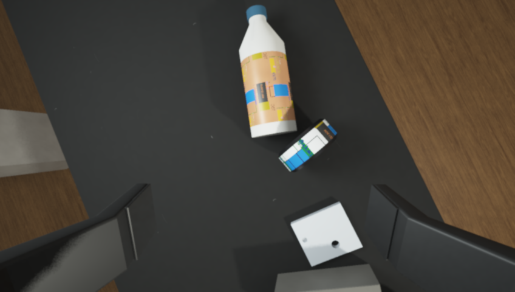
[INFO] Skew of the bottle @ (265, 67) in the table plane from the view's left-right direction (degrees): 81
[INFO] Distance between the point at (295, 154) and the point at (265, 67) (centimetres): 12.5
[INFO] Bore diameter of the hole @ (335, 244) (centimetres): 1.3
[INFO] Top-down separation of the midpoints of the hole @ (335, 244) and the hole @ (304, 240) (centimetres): 4.7
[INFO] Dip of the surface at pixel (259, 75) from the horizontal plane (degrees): 9
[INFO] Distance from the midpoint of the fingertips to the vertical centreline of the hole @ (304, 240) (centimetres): 13.1
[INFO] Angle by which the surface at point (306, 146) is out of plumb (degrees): 89
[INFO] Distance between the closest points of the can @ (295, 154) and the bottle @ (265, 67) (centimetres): 0.9
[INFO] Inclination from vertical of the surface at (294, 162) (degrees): 50
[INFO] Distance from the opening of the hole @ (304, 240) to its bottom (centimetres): 0.3
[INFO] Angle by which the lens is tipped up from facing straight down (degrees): 11
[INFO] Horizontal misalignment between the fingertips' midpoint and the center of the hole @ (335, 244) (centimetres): 14.9
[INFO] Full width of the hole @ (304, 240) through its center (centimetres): 0.8
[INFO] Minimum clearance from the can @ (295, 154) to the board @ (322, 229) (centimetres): 8.0
